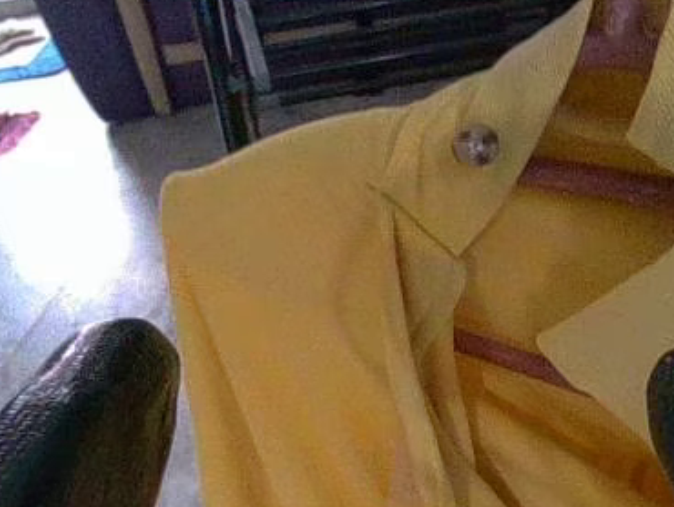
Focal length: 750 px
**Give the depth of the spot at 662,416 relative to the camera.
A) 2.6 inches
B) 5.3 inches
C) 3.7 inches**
C

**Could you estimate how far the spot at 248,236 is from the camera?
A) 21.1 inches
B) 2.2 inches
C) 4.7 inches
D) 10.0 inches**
D

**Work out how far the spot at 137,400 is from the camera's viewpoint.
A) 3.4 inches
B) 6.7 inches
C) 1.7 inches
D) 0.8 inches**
A

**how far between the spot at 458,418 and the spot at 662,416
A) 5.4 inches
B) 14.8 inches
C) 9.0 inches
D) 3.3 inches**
A

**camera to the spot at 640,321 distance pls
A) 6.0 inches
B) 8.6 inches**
A

